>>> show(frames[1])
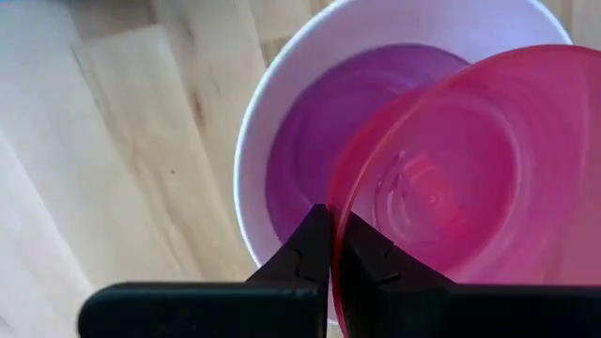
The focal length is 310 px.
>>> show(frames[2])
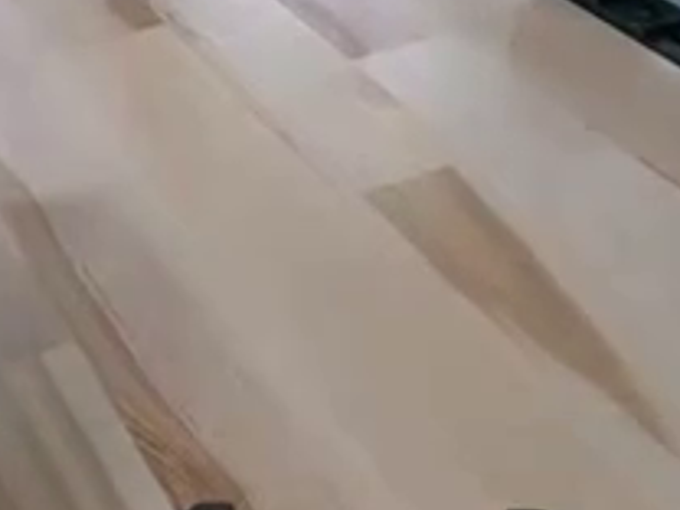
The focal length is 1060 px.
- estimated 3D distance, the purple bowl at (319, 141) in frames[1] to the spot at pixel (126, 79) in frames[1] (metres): 0.105
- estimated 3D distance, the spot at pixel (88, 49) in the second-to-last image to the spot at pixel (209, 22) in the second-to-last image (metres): 0.061
